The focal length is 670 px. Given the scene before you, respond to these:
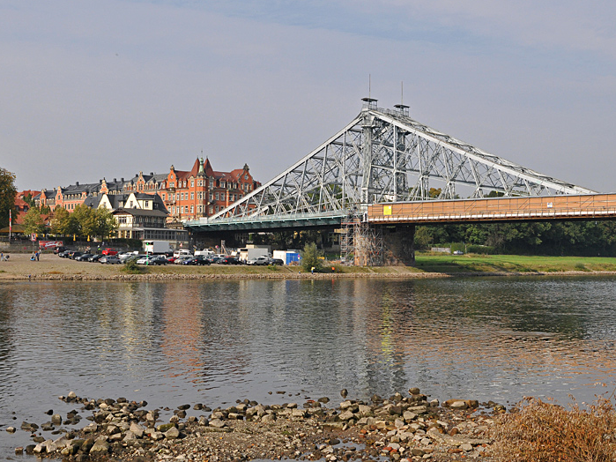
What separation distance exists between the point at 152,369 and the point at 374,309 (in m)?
33.1

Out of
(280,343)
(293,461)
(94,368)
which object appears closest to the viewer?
(293,461)

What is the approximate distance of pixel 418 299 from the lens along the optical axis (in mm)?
74448

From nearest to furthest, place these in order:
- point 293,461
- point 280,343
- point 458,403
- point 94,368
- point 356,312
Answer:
1. point 293,461
2. point 458,403
3. point 94,368
4. point 280,343
5. point 356,312

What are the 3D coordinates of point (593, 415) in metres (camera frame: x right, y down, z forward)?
(6.72, 4.37, 16.17)

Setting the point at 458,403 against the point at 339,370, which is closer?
the point at 458,403

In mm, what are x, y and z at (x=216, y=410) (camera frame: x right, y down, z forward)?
(-3283, 6431, 23596)

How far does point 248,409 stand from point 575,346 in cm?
2599

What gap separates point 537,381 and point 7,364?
25392mm

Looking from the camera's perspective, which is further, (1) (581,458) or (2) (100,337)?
(2) (100,337)

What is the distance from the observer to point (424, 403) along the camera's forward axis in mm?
25475

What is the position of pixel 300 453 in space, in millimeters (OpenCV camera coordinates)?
(-212, 6607, 19668)

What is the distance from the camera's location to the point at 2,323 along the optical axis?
46.6 meters

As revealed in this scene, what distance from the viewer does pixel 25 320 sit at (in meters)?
48.6

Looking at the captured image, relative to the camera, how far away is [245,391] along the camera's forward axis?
91.7ft

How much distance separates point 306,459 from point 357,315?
1519 inches

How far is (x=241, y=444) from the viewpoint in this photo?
20122mm

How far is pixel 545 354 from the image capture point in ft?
126

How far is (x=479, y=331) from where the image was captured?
4833cm

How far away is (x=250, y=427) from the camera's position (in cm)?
2187

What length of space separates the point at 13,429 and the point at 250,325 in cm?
2850

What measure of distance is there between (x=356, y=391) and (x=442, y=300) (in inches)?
1839
